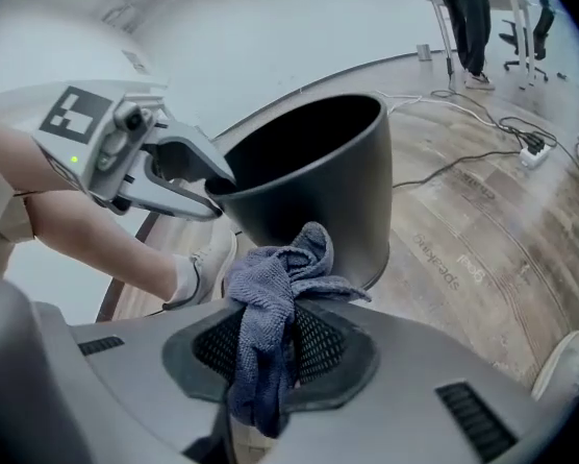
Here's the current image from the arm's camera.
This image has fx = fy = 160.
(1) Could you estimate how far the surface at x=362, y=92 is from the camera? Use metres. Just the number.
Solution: 0.96
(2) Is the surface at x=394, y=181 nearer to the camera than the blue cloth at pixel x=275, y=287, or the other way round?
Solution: blue cloth at pixel x=275, y=287
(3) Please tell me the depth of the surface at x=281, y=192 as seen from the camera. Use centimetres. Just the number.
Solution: 10
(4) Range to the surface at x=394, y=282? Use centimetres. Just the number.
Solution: 24
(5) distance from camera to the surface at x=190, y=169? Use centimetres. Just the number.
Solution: 16
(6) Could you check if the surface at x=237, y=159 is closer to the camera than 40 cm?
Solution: yep
